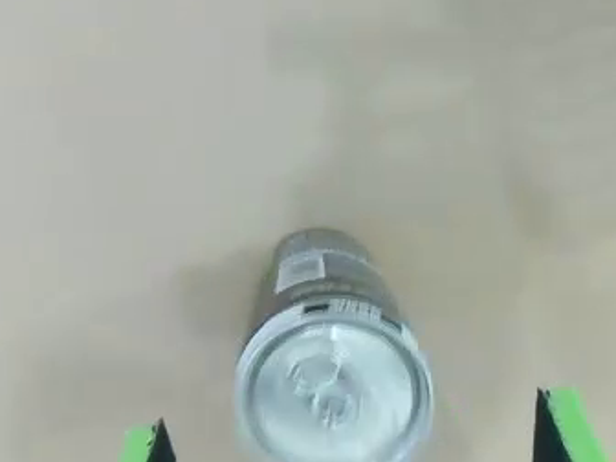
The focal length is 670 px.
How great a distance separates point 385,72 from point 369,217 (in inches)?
2.57

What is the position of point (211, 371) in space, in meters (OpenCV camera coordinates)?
(-0.046, 0.067, 0.312)

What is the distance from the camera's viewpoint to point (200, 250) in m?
0.301

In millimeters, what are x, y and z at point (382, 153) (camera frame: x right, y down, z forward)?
(33, -35, 294)

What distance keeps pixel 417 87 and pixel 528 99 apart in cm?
5.3

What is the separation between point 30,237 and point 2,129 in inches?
2.08

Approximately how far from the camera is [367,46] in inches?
11.21

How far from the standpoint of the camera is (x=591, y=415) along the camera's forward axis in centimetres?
32.1

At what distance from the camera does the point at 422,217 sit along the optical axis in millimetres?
300

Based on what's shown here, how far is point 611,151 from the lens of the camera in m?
0.295

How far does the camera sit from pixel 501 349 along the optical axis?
0.313 meters

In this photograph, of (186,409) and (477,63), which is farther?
(186,409)

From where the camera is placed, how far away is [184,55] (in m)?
0.285

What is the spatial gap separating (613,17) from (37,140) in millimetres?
277

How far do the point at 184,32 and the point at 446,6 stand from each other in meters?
0.117

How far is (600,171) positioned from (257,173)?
16.2 cm

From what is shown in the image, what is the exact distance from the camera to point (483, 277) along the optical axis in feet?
1.003

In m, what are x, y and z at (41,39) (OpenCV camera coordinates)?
(-0.123, -0.087, 0.282)

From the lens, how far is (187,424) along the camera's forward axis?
317mm

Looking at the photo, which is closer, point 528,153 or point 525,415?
point 528,153
